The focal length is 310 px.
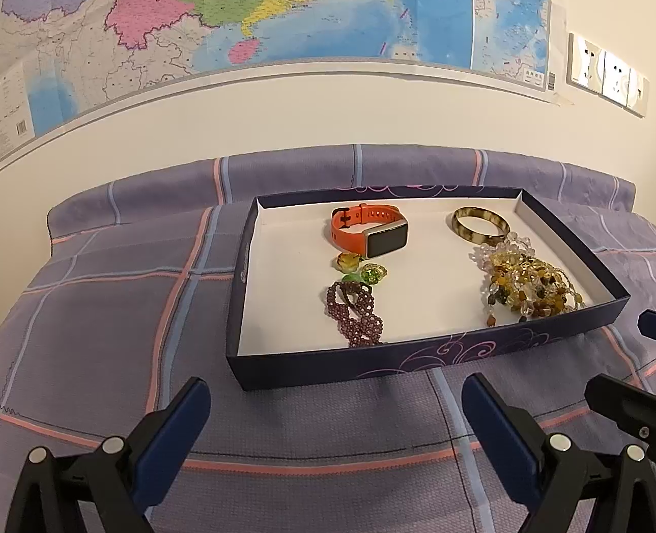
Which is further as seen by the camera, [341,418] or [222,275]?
[222,275]

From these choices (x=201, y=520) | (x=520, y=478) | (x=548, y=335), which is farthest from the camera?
(x=548, y=335)

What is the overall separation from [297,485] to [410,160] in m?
0.362

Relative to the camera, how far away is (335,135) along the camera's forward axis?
365 millimetres

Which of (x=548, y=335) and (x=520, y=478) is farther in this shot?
(x=548, y=335)

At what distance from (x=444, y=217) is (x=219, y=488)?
29.9 cm

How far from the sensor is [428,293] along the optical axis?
0.719ft

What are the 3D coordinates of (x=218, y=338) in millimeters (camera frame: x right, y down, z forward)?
(-72, 46, 192)

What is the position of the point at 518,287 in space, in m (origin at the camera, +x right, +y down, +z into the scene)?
(0.142, 0.014, 0.201)

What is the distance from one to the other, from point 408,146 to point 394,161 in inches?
1.22

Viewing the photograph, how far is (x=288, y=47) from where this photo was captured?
0.296 meters

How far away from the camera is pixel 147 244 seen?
28.2 cm

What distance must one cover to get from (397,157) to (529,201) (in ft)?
0.550

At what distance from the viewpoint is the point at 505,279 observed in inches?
8.25

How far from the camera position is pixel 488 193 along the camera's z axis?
0.306m

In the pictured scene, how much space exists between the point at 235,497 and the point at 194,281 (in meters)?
0.170

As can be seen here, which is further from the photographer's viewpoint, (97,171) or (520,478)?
(97,171)

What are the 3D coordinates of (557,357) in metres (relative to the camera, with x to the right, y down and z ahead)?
(0.157, 0.059, 0.165)

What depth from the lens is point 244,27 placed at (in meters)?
0.273

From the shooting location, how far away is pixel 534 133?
1.191 ft

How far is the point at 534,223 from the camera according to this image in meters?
0.289

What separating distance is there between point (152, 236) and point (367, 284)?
9.05 inches

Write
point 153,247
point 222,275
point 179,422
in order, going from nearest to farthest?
point 179,422, point 222,275, point 153,247
